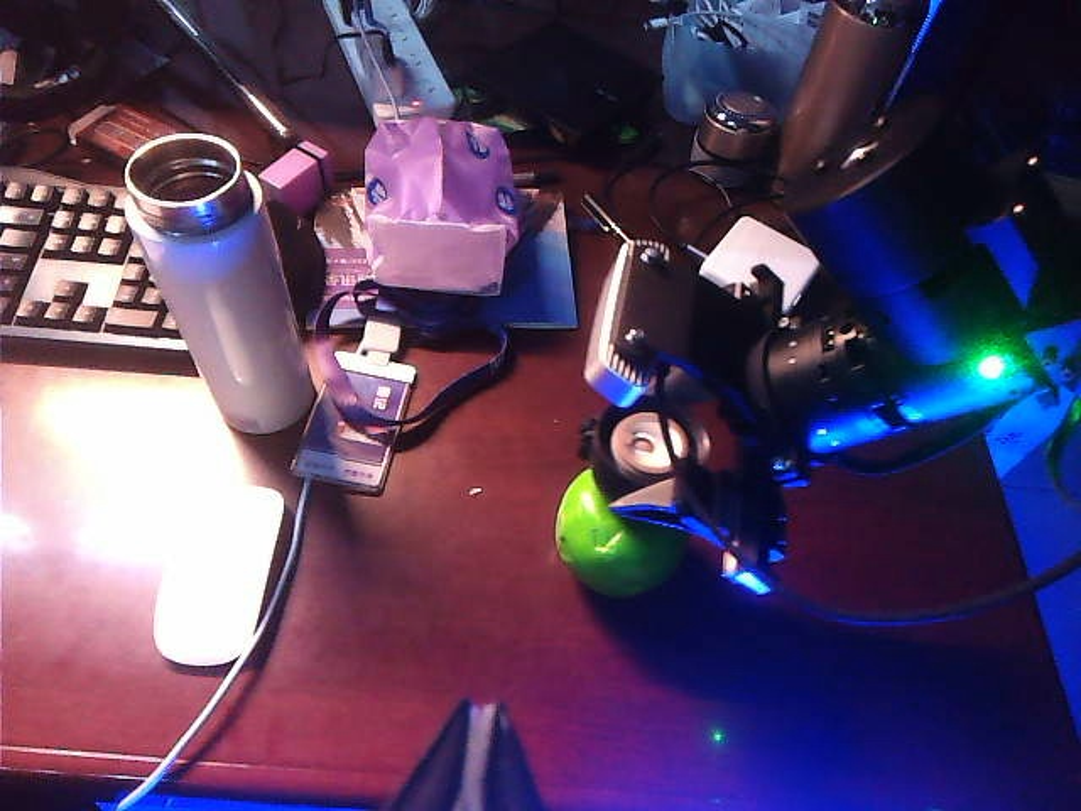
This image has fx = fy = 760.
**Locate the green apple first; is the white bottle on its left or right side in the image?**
left

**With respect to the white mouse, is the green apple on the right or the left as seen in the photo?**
right

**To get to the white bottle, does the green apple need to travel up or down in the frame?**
up

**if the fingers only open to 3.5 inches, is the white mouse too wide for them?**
no

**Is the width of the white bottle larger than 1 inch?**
yes

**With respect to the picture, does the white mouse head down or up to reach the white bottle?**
up

